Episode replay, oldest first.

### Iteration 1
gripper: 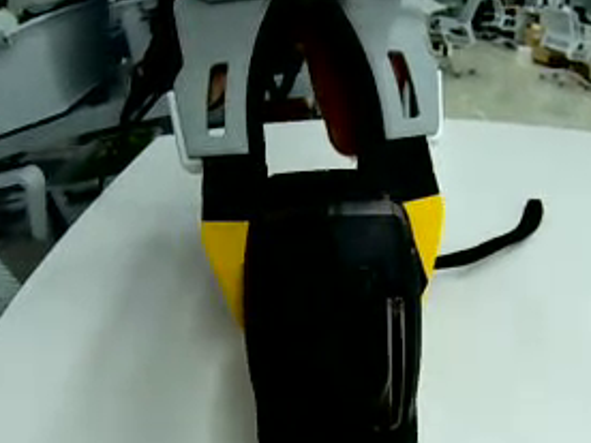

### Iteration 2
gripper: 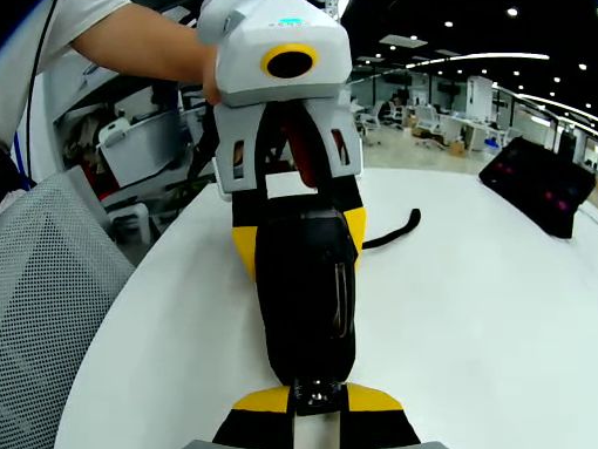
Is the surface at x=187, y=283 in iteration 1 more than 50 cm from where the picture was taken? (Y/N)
N.

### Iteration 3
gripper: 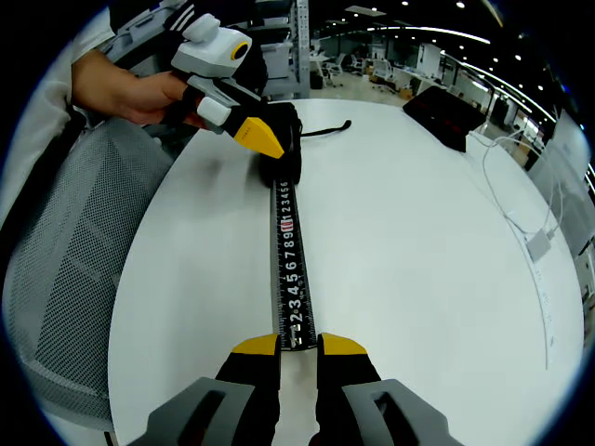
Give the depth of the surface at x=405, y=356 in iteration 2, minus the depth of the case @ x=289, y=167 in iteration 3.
-7.2 cm.
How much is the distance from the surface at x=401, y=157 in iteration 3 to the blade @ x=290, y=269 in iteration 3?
Approx. 25.8 cm.
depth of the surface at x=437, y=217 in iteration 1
Approx. 16.1 cm.
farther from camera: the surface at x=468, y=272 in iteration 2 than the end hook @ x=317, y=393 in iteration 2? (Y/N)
Y.
